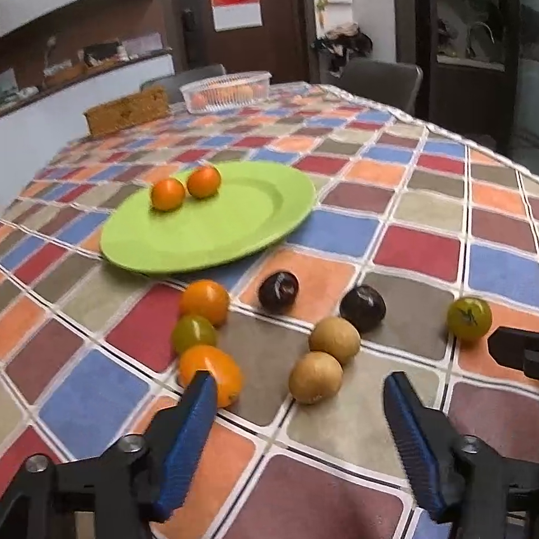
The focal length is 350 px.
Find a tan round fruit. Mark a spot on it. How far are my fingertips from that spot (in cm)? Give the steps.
Where the fingertips would meet: pixel (299, 379), depth ~ 13.1 cm
Tan round fruit: pixel (336, 337), depth ~ 18.2 cm
Ahead = object depth - fingertip depth = 18.2 - 13.1 = 5.1 cm
Right of the fingertips ~ 1.9 cm
Down from the fingertips ~ -0.9 cm
Distance = sqrt(ahead**2 + right**2 + down**2) = sqrt(5.1**2 + 1.9**2 + (-0.9)**2) = 5.5 cm
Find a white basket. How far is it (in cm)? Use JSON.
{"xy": [236, 89], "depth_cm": 78.1}
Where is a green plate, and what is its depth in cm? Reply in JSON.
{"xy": [261, 201], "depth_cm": 34.8}
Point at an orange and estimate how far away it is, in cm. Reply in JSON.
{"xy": [205, 357], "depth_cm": 17.1}
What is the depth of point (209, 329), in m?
0.199
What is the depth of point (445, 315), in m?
0.217
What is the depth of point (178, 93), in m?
1.117
